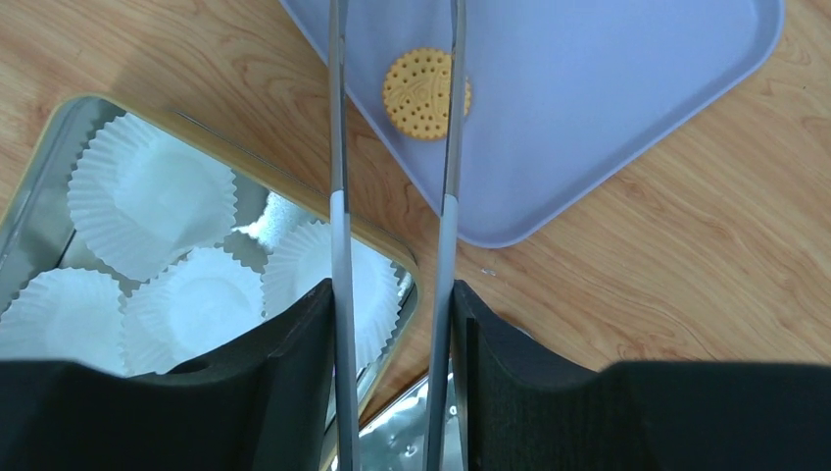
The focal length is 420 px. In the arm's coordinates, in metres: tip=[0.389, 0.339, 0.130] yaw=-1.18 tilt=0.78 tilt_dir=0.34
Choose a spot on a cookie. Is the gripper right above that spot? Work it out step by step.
Cookie: pixel (416, 82)
Going straight down, the gripper lands at: (393, 267)
Offset right in the image ≈ 0.013 m
Offset up in the image ≈ 0.093 m
Image right, in the arm's axes = (cos(yaw), sin(yaw)) = (cos(-1.18), sin(-1.18)) = (0.381, -0.925)
Image up, in the arm's axes = (-sin(yaw), cos(yaw)) = (0.925, 0.381)
Move = offset right * image right + offset up * image up = 0.013 * (0.381, -0.925) + 0.093 * (0.925, 0.381) = (0.091, 0.023) m
Goal = tip + move = (0.389, 0.339) + (0.091, 0.023) = (0.480, 0.362) m
Length of the move = sqrt(0.091^2 + 0.023^2) = 0.094 m
Lined up (within 0.02 m)? 0.094 >= 0.02, so no
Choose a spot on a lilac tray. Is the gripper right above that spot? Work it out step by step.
Lilac tray: pixel (596, 73)
Going straight down, the gripper lands at: (393, 267)
Offset right in the image ≈ 0.115 m
Offset up in the image ≈ 0.103 m
Image right, in the arm's axes = (cos(yaw), sin(yaw)) = (cos(-1.18), sin(-1.18)) = (0.381, -0.925)
Image up, in the arm's axes = (-sin(yaw), cos(yaw)) = (0.925, 0.381)
Move = offset right * image right + offset up * image up = 0.115 * (0.381, -0.925) + 0.103 * (0.925, 0.381) = (0.139, -0.067) m
Goal = tip + move = (0.389, 0.339) + (0.139, -0.067) = (0.528, 0.272) m
Length of the move = sqrt(0.139^2 + (-0.067)^2) = 0.154 m
Lined up (within 0.02 m)? 0.154 >= 0.02, so no
